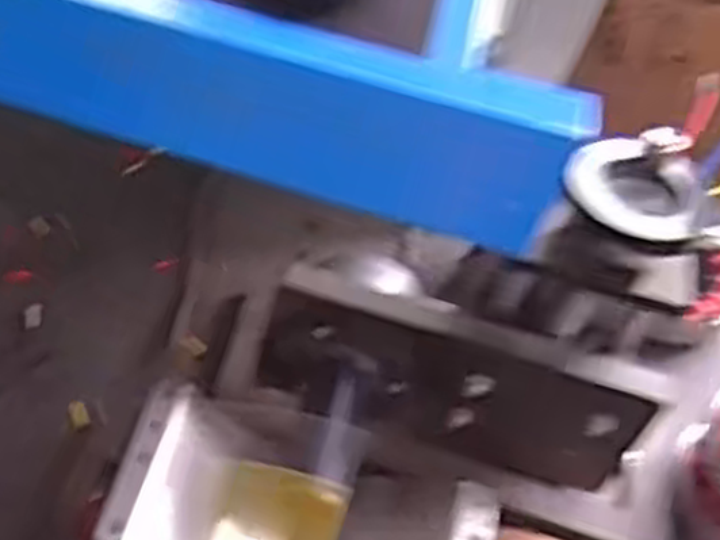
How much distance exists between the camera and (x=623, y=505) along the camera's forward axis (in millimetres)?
649

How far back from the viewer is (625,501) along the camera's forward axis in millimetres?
650

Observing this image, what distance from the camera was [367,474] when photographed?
58.0 cm

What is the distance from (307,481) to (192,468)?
0.227ft

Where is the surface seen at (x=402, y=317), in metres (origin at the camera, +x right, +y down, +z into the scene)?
(0.018, 0.024, 0.558)

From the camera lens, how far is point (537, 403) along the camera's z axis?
0.574 metres

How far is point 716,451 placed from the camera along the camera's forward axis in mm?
634

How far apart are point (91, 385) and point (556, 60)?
340 mm

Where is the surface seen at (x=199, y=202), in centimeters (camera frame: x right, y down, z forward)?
(-11.3, -4.7, 71.8)

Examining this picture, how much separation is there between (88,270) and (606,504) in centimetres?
33.4

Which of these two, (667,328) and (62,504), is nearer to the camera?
(62,504)

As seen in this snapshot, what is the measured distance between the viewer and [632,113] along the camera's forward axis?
1.440m

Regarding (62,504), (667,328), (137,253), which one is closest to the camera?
(62,504)

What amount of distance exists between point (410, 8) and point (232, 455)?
1.047 feet

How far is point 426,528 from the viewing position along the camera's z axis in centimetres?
56.3

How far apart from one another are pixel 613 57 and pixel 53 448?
3.288ft

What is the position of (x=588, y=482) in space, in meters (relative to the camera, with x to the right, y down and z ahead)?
(0.112, 0.110, 0.604)

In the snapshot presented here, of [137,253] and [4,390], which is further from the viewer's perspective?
[137,253]

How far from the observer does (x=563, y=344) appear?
0.563m

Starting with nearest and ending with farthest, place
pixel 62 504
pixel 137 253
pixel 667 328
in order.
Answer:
pixel 62 504, pixel 137 253, pixel 667 328

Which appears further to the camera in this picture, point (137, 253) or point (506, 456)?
point (137, 253)

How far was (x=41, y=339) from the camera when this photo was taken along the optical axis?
0.621 metres

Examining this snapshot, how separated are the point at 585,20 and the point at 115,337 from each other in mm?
336
